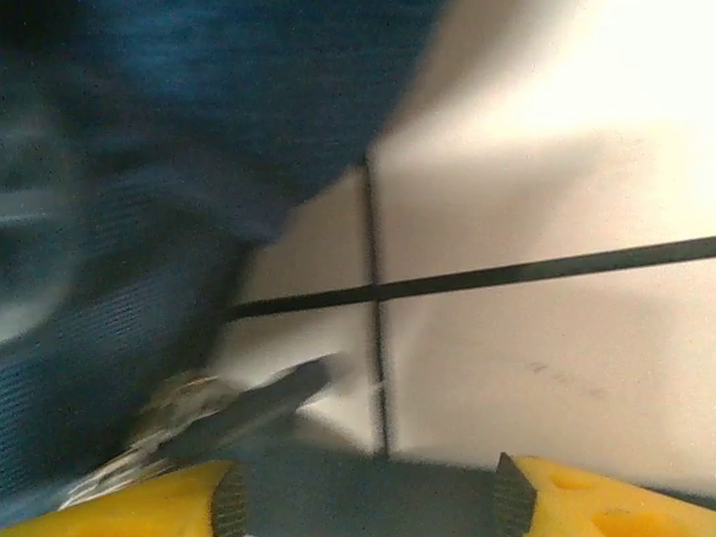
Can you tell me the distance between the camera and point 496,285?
11.5 cm

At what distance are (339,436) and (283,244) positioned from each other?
51 millimetres

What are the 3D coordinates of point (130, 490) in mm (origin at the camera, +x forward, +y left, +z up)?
(76, 33, -32)

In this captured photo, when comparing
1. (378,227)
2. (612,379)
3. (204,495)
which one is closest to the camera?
(204,495)

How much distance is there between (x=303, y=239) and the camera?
0.454 feet

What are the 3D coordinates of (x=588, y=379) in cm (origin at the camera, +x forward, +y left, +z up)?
(10.4, -4.5, -2.2)

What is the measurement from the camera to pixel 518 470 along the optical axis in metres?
0.080

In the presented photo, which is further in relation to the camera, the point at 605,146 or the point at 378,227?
the point at 378,227

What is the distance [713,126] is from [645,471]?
6.6 cm

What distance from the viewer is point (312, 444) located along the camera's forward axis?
127 mm

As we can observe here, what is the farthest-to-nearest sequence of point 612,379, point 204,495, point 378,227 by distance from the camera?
point 378,227
point 612,379
point 204,495

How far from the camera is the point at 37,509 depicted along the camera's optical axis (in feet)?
0.290

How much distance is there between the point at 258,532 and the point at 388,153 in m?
0.098

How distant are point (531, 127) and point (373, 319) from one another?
0.055m

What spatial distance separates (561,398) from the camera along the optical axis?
0.345ft

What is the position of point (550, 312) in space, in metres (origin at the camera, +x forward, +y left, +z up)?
(0.109, -0.039, -0.009)

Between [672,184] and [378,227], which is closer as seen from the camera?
[672,184]

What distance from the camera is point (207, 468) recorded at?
0.083 m

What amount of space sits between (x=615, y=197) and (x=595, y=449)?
1.97 inches

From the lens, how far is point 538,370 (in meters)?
0.108

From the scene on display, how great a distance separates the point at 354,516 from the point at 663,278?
0.271 ft

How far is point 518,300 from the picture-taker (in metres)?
0.112

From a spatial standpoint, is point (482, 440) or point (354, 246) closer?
point (482, 440)
